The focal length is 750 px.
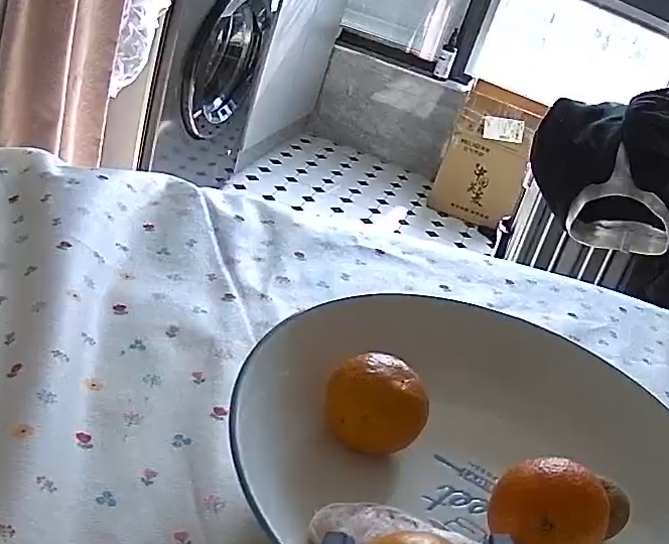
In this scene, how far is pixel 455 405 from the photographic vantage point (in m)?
0.33

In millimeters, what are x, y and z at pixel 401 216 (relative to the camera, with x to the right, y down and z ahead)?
(214, -182, 2426)

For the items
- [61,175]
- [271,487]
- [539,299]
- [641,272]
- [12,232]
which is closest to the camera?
[271,487]

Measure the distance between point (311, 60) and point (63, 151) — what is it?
4.995ft

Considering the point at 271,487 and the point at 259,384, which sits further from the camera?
the point at 259,384

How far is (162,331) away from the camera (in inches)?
13.03

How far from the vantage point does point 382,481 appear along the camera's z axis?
277mm

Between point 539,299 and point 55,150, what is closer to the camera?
point 539,299

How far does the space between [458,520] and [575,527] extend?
0.05 metres

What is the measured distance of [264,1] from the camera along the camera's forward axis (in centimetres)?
193.0

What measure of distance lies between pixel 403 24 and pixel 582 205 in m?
1.82

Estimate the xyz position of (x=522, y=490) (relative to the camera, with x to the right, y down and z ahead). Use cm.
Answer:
(6.5, 7.5, 24.7)

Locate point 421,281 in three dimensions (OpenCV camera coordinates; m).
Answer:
(0.052, 0.006, 0.447)

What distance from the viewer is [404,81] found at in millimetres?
2785

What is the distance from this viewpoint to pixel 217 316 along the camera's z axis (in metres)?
0.35

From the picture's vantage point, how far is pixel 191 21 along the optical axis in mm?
1617

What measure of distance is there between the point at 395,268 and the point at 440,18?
8.242 ft

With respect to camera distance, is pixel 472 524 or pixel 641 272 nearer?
pixel 472 524

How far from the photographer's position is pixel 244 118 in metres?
2.13

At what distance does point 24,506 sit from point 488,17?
2.72m

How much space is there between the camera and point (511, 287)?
475 mm

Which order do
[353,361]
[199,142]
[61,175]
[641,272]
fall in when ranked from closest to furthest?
1. [353,361]
2. [61,175]
3. [641,272]
4. [199,142]

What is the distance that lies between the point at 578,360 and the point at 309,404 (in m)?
0.14
